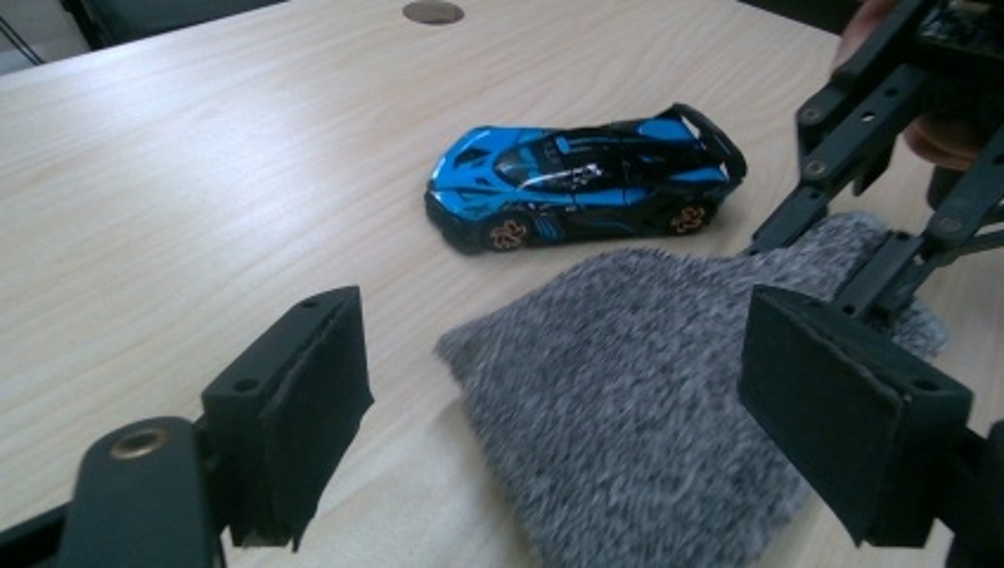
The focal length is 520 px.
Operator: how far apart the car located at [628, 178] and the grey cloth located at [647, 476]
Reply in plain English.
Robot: In the real scene, the car located at [628, 178] and the grey cloth located at [647, 476] are separated by 5.6 inches, point to point.
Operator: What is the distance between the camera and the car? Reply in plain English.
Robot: From the viewpoint of this photo, the car is 9.3 inches away.
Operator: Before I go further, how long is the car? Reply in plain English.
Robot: The span of the car along its longest direction is 6.0 inches.
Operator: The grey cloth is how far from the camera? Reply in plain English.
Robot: Relative to the camera, the grey cloth sits at a depth of 5.4 inches.
